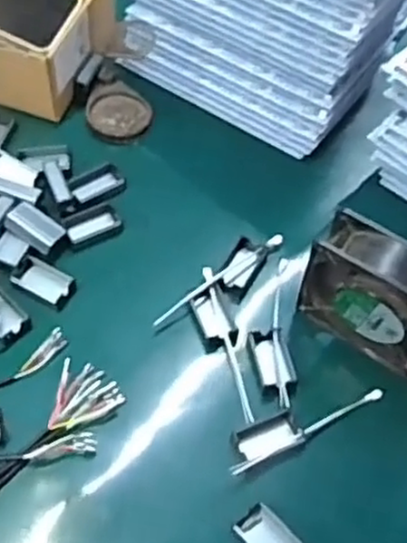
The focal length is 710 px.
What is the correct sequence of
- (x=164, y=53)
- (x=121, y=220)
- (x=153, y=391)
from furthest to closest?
(x=164, y=53) → (x=121, y=220) → (x=153, y=391)

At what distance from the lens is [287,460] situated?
55.9 centimetres

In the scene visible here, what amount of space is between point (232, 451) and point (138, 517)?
0.087 meters

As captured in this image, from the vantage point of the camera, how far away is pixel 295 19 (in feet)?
2.148

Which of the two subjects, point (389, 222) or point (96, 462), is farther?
point (389, 222)

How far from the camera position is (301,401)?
616 millimetres

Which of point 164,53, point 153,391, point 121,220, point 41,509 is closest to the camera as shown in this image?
point 41,509

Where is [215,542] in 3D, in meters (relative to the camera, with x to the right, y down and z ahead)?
(0.008, 0.196, 0.512)

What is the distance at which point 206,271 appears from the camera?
2.106ft

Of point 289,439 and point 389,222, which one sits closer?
point 289,439

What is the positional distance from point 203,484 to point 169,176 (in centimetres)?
31.9

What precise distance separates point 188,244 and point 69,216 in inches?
4.53

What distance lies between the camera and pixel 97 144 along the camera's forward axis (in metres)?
0.730

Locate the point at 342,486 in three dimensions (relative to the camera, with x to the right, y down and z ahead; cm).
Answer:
(10.8, 16.7, 55.7)

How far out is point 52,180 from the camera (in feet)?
2.207

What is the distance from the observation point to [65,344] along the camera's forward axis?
0.599 m

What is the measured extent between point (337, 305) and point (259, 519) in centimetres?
17.9

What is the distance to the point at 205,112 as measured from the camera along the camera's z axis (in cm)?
77.2

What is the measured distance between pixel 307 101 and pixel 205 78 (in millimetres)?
118

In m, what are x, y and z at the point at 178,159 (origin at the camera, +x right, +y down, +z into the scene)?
(-0.026, -0.116, 0.739)

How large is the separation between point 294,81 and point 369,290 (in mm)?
249

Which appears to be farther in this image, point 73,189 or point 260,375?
point 73,189

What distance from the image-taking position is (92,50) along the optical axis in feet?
2.491
